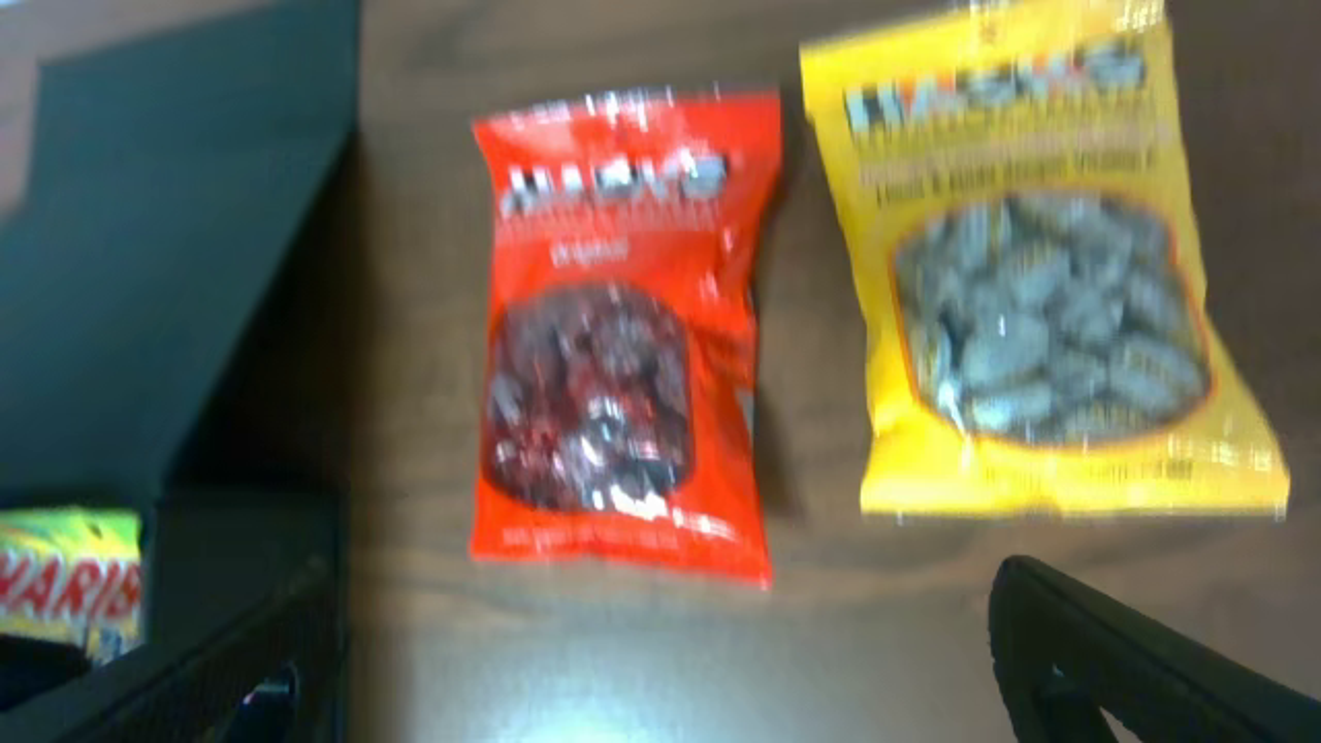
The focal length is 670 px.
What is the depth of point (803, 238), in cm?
24.1
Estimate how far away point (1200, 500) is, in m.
0.184
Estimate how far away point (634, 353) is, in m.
0.219
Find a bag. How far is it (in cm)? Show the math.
Pixel: (630, 172)
Edge pixels: (619, 557), (628, 93)
Span in the image = √((628 − 619)² + (557 − 93)²) = 464 px
Real span ≈ 16.3 cm
Depth = focal length × real span ÷ span in the image = 670 × 16.3 ÷ 464 = 23.5 cm
